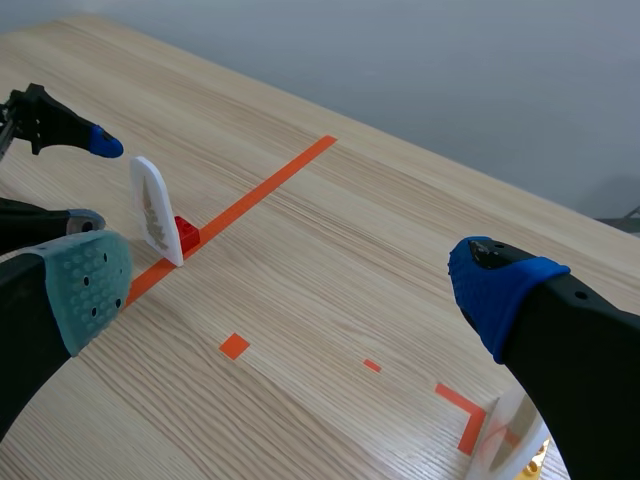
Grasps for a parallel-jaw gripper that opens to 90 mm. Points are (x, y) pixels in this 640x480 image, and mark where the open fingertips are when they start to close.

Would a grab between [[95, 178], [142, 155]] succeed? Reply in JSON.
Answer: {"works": false, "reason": "misses"}

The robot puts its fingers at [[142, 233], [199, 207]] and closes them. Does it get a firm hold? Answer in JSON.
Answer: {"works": false, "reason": "misses"}

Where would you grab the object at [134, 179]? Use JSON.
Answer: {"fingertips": [[125, 201], [172, 174]]}

